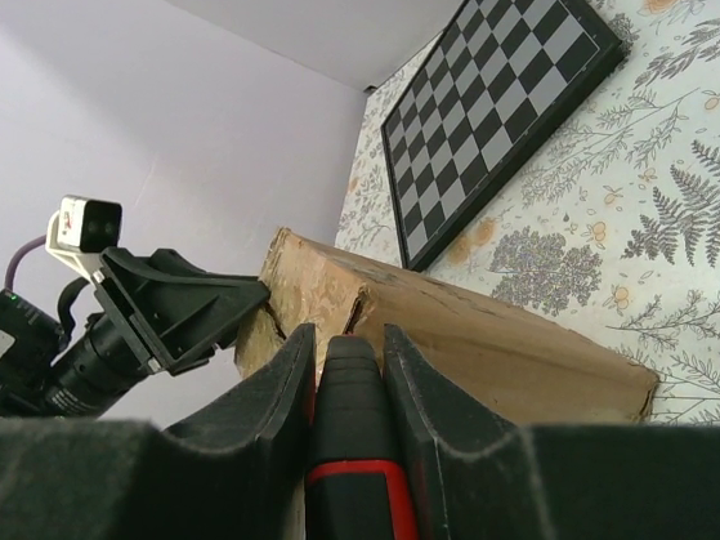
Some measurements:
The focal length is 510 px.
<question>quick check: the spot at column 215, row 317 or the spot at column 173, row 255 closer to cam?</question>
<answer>the spot at column 215, row 317</answer>
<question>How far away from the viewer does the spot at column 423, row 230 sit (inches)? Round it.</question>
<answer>23 inches</answer>
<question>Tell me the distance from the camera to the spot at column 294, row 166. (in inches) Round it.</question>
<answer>37 inches</answer>
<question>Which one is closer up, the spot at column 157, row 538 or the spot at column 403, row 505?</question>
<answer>the spot at column 157, row 538</answer>
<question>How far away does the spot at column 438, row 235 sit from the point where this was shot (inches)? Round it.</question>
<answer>22 inches</answer>
